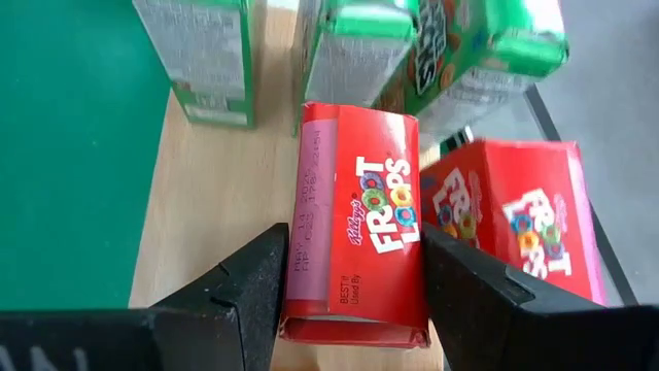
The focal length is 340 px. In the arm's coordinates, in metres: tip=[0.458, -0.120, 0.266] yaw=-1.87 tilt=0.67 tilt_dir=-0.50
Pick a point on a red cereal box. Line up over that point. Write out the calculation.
Red cereal box: at (357, 223)
Going straight down, the gripper lands at: (359, 240)
Error right in the picture ≈ -0.006 m
Error up in the picture ≈ 0.001 m
Picture right, in the arm's axes = (cos(yaw), sin(yaw)) = (cos(-1.87), sin(-1.87)) = (-0.295, -0.956)
Picture up, in the arm's axes = (-sin(yaw), cos(yaw)) = (0.956, -0.295)
Move = error right · picture right + error up · picture up = -0.006 · (-0.295, -0.956) + 0.001 · (0.956, -0.295) = (0.003, 0.005) m
Goal = tip + move = (0.458, -0.120) + (0.003, 0.005) = (0.461, -0.115) m
Length of the move = √(0.003² + 0.005²) = 0.006 m
Already lined up (within 0.02 m)? 0.006 < 0.02, so yes
